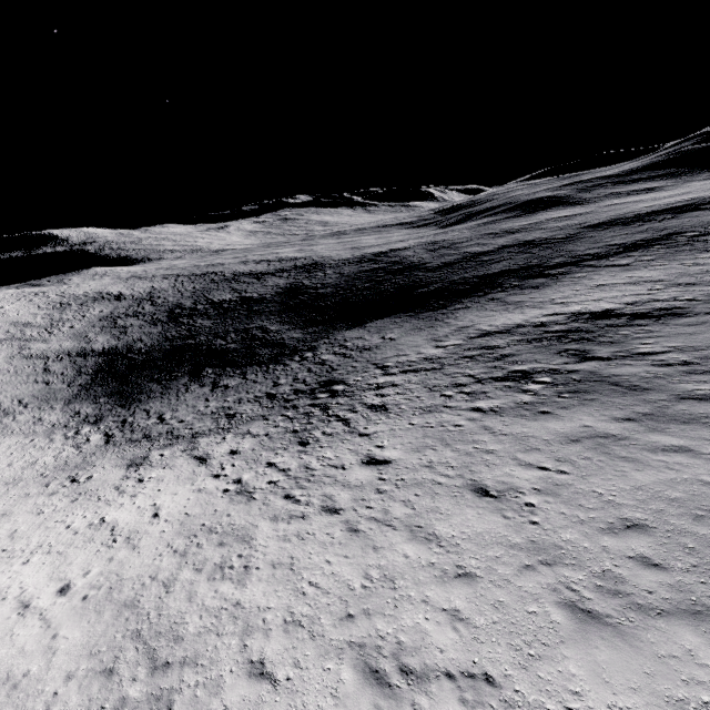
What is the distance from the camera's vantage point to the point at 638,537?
8.00 m

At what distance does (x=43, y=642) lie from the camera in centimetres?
918

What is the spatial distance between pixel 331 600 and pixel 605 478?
8175mm

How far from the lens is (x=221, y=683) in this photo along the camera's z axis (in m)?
7.05

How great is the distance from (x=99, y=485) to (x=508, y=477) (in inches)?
901

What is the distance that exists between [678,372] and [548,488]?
9297mm

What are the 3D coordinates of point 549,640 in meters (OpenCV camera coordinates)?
(3.50, 5.14, 6.39)

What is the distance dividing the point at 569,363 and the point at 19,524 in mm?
29217

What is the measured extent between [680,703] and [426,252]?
2644 inches

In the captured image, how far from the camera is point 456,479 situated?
1190cm

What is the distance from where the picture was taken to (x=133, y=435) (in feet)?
100

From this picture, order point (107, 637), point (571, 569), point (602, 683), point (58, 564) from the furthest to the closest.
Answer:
point (58, 564)
point (107, 637)
point (571, 569)
point (602, 683)

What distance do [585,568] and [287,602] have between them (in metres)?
6.83

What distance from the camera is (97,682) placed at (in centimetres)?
770

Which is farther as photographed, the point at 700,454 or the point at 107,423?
the point at 107,423

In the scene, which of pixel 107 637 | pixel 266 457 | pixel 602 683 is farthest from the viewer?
pixel 266 457

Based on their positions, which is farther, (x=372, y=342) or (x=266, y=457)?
(x=372, y=342)

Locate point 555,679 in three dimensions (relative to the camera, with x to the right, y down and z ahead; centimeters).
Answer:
(327, 530, 580)

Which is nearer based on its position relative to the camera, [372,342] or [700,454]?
[700,454]

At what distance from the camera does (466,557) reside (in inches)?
342

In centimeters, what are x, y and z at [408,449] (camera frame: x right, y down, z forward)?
(225, 396, 1484)

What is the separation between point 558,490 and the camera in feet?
33.1

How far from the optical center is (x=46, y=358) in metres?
51.1
